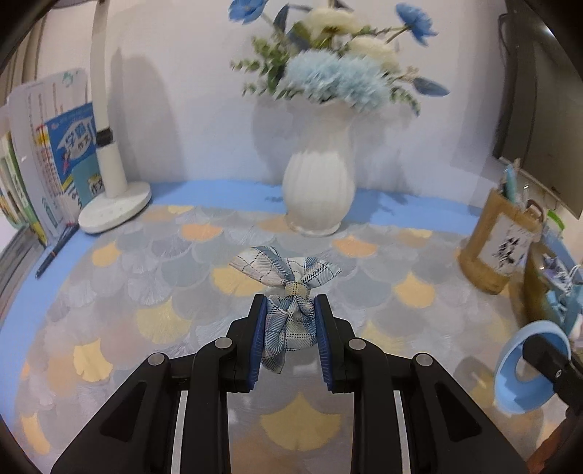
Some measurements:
The plaid cloth bow @ (289, 287) lies at a distance from the tabletop @ (153, 302) of about six inches.
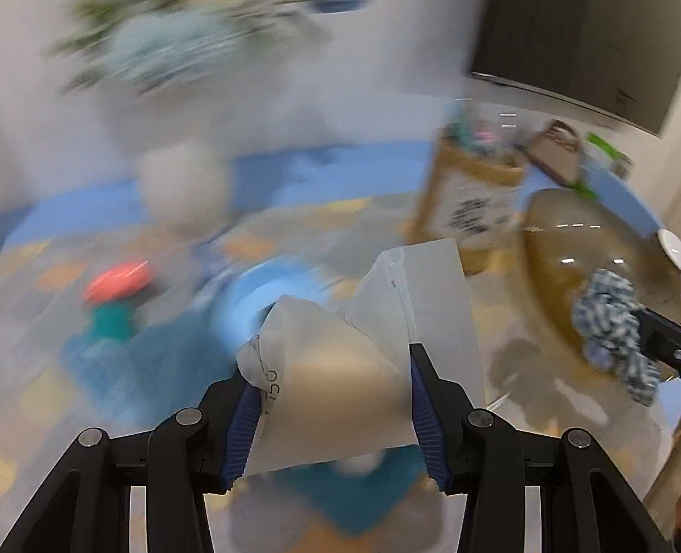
The spot at pixel (182, 58) lies at a distance from the spot at pixel (498, 323) of about thirteen inches.
